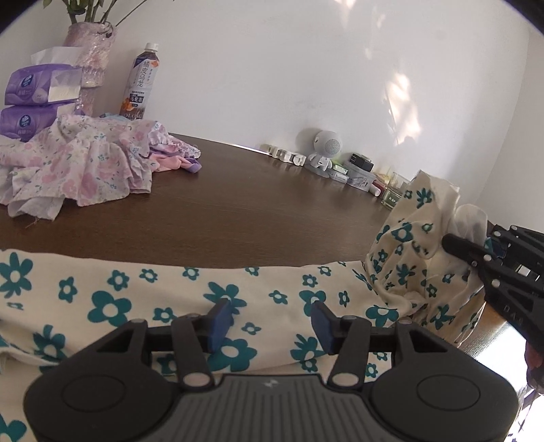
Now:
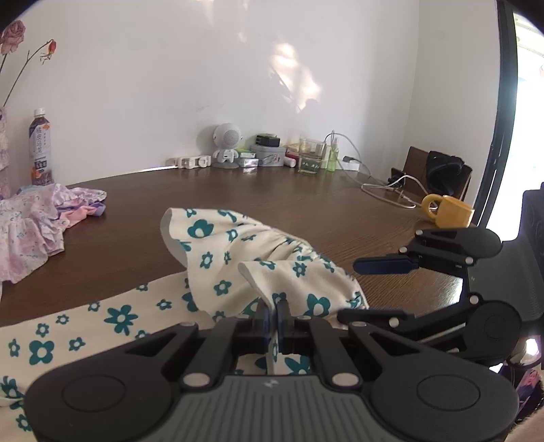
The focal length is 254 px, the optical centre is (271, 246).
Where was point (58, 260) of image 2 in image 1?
[139, 201]
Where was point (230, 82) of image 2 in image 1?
[345, 92]
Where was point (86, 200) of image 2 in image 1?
[183, 151]
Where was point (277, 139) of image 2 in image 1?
[371, 165]
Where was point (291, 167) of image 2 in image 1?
[375, 195]
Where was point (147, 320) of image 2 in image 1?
[257, 312]
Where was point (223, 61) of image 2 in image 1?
[345, 70]
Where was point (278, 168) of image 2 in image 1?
[363, 192]
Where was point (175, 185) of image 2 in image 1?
[271, 172]
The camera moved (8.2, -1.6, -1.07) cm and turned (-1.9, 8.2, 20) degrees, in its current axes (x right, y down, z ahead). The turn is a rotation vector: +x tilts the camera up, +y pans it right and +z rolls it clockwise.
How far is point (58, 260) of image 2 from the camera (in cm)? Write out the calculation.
In image 1: (139, 201)
Lens distortion: too large to triangulate
Depth by eye ≈ 23.3 cm
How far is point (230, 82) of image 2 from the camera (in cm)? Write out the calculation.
In image 1: (345, 92)
Lens distortion: too large to triangulate
Depth by eye ≈ 63.6 cm
